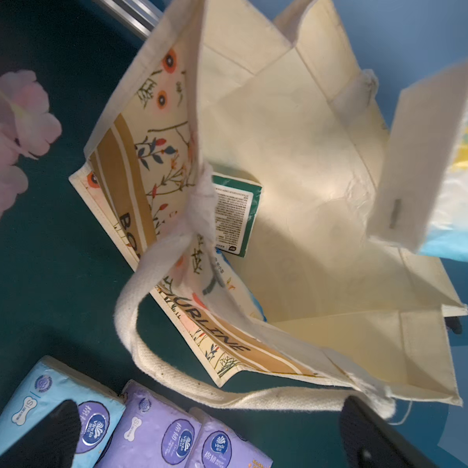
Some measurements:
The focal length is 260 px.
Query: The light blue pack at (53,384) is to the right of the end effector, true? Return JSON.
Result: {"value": false}
